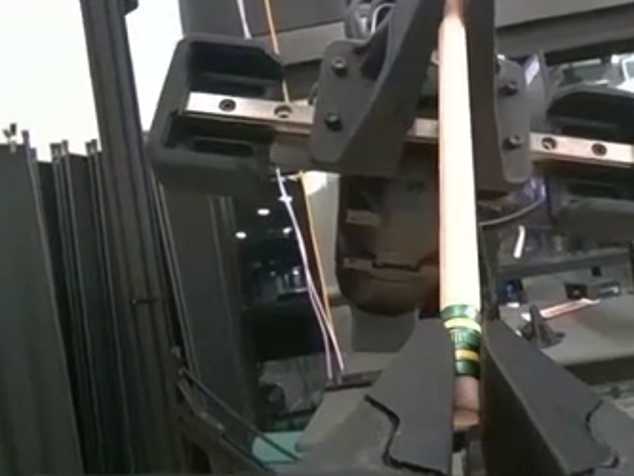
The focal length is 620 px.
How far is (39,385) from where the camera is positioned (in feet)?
9.347

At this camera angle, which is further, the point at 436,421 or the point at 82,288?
the point at 82,288

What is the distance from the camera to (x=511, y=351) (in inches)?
3.45

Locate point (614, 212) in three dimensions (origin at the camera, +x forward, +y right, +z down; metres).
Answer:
(0.224, 0.114, -0.010)

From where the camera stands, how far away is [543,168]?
22.2 centimetres

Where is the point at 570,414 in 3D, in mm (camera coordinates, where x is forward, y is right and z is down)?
(67, 29, 20)

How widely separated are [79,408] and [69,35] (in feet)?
6.598

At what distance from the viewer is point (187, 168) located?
9.44 inches

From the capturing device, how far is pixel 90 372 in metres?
2.990

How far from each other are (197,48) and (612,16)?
3.784 m

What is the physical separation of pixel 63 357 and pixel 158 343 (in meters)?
2.434

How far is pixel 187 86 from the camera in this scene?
24.1 centimetres

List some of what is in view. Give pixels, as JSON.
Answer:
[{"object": "green band", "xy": [461, 336]}]

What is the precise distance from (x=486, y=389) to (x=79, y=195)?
333.6 cm

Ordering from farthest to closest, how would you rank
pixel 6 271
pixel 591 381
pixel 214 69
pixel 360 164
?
pixel 6 271, pixel 591 381, pixel 214 69, pixel 360 164

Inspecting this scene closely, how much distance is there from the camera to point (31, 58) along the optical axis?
344.9 cm

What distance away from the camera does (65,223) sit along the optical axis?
312.8cm

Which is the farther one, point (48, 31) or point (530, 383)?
point (48, 31)
